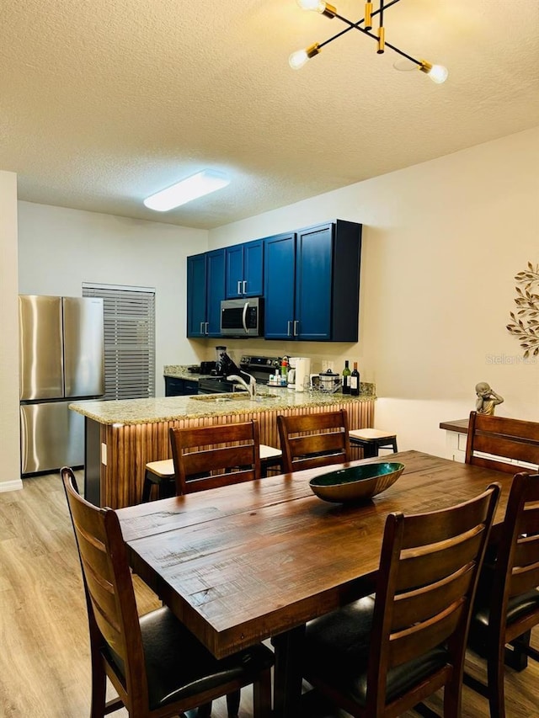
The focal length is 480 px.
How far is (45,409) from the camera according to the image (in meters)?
4.61

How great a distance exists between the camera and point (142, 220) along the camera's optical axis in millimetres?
5770

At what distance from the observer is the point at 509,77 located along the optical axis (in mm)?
2445

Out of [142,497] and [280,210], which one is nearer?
[142,497]

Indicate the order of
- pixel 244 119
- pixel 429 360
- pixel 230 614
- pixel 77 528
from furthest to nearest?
pixel 429 360
pixel 244 119
pixel 77 528
pixel 230 614

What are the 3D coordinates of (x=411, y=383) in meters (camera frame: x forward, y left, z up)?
(3.84, -1.13, -0.20)

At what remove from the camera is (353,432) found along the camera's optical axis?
3559 mm

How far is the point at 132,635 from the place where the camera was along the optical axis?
1129 mm

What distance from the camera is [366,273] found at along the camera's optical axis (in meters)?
4.21

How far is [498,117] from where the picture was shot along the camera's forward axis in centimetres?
288

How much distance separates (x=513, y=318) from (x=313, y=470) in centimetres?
184

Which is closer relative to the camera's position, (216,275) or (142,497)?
(142,497)

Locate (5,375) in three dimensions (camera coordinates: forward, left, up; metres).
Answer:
(4.17, 2.29, -0.15)

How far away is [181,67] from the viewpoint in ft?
7.87

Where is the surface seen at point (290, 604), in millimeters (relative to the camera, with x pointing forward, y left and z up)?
(1110, -48, -568)

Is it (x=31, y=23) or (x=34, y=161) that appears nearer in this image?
(x=31, y=23)

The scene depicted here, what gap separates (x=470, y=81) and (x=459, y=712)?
274 cm

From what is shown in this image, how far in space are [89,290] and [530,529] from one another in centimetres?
502

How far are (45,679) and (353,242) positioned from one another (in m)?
3.62

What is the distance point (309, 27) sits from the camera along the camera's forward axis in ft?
6.89

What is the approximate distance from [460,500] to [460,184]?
98.2 inches

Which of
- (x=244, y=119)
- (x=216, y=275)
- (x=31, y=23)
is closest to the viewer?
(x=31, y=23)

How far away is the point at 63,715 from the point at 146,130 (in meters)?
3.11
